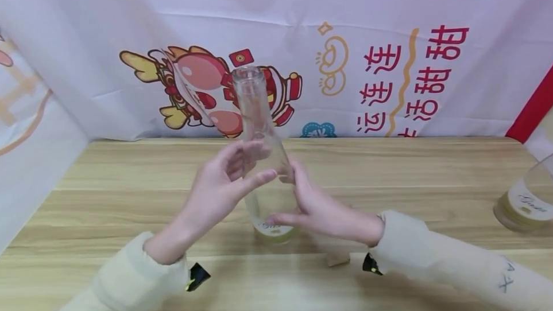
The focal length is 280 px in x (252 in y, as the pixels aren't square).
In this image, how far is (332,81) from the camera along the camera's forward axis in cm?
55.3

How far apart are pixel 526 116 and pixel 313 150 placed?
19.50 inches

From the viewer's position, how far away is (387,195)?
51.6 cm

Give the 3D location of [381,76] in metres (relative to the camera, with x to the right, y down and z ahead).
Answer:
(0.214, -0.180, 0.533)

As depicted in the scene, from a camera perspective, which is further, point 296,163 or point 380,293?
point 380,293

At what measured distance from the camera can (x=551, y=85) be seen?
0.486 metres

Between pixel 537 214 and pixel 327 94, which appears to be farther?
pixel 327 94

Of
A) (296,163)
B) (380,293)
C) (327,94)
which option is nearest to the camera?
(296,163)

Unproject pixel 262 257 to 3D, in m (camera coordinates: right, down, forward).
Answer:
(-0.021, 0.181, 0.462)

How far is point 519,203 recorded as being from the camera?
15.99 inches

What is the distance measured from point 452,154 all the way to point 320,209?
443 mm

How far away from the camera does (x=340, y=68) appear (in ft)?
1.736

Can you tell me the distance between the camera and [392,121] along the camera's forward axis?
613 millimetres

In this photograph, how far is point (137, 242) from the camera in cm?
30.7

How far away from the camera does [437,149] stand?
60.1cm

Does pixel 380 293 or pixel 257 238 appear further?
pixel 257 238

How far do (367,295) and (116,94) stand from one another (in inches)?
24.70

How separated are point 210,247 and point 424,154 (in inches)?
19.16

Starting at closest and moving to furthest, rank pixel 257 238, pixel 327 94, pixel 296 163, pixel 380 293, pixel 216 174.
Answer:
pixel 216 174 < pixel 296 163 < pixel 380 293 < pixel 257 238 < pixel 327 94

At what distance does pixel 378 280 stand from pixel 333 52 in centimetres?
44.0

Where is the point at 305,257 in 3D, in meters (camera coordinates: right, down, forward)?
(0.048, 0.183, 0.456)

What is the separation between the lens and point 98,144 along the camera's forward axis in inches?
26.90

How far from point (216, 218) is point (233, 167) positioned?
0.076 m
